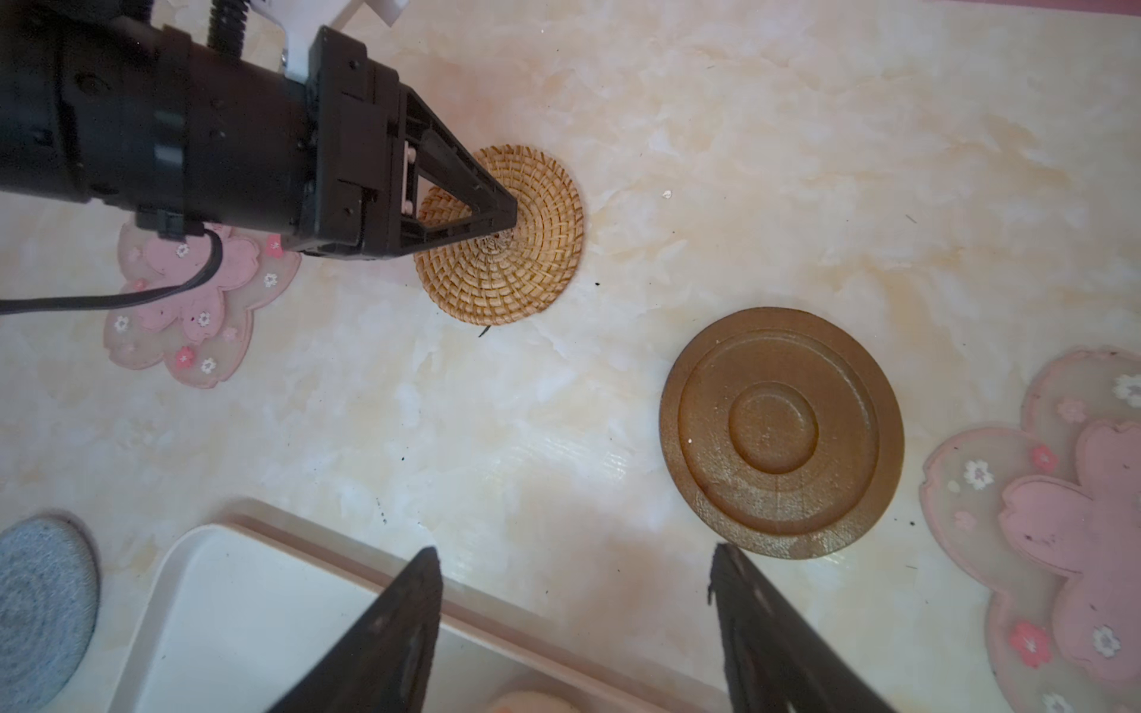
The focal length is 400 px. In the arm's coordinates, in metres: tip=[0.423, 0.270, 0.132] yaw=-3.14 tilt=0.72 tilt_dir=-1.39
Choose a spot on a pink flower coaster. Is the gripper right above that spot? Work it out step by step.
Pink flower coaster: pixel (192, 330)
Where the gripper would land: (607, 511)
Offset right in the picture ≈ -0.276 m
Offset up in the picture ≈ 0.098 m
Picture right, in the arm's axes = (cos(yaw), sin(yaw)) = (cos(-3.14), sin(-3.14)) = (-1.000, -0.002)
Picture up, in the arm's axes = (-sin(yaw), cos(yaw)) = (0.002, -1.000)
Move = offset right × picture right + offset up × picture up = -0.276 × (-1.000, -0.002) + 0.098 × (0.002, -1.000) = (0.276, -0.097) m
New position = tip + move = (0.423, 0.270) + (0.276, -0.097) = (0.699, 0.173) m
Distance to move = √(0.276² + (-0.097)²) = 0.293 m
Lined up (within 0.02 m)? 0.293 ≥ 0.02, so no
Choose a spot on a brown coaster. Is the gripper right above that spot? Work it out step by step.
Brown coaster: pixel (782, 426)
Where the gripper would land: (607, 511)
Offset right in the picture ≈ 0.086 m
Offset up in the picture ≈ 0.040 m
Picture right, in the arm's axes = (cos(yaw), sin(yaw)) = (cos(-3.14), sin(-3.14)) = (-1.000, -0.002)
Picture up, in the arm's axes = (-sin(yaw), cos(yaw)) = (0.002, -1.000)
Move = offset right × picture right + offset up × picture up = 0.086 × (-1.000, -0.002) + 0.040 × (0.002, -1.000) = (-0.086, -0.040) m
New position = tip + move = (0.423, 0.270) + (-0.086, -0.040) = (0.337, 0.230) m
Distance to move = √((-0.086)² + (-0.040)²) = 0.095 m
Lined up (within 0.02 m)? 0.095 ≥ 0.02, so no
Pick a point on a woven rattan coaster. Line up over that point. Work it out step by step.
Woven rattan coaster: pixel (497, 278)
Where the gripper would land: (607, 511)
Offset right in the picture ≈ -0.062 m
Offset up in the picture ≈ 0.119 m
Picture right, in the arm's axes = (cos(yaw), sin(yaw)) = (cos(-3.14), sin(-3.14)) = (-1.000, -0.002)
Picture up, in the arm's axes = (-sin(yaw), cos(yaw)) = (0.002, -1.000)
Move = offset right × picture right + offset up × picture up = -0.062 × (-1.000, -0.002) + 0.119 × (0.002, -1.000) = (0.062, -0.119) m
New position = tip + move = (0.423, 0.270) + (0.062, -0.119) = (0.485, 0.151) m
Distance to move = √(0.062² + (-0.119)²) = 0.134 m
Already lined up (within 0.02 m)? 0.134 ≥ 0.02, so no
